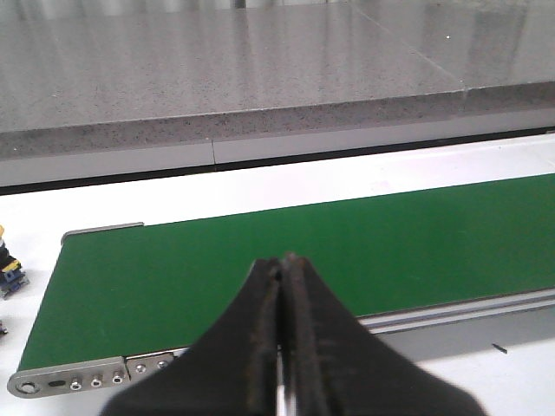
[request] What's the depth to the spot at (x=451, y=172) (cm)?
[reply] 61.5 cm.
[request] How far apart are the spot at (x=451, y=172) and the spot at (x=397, y=176) in real space, point to point (cm)?
[reply] 7.8 cm.
[request] For this image, determine the depth of the spot at (x=397, y=176). [cm]
[reply] 61.1 cm.
[request] closer to camera: the spot at (x=236, y=339) or the spot at (x=250, y=122)?
[reply] The spot at (x=236, y=339).
[request] I'm trying to tell which is farther from the camera, the spot at (x=407, y=180) or the spot at (x=535, y=242).
[reply] The spot at (x=407, y=180).
[request] Find the distance between the spot at (x=495, y=239) and the camera. [cm]
[reply] 39.7 cm.
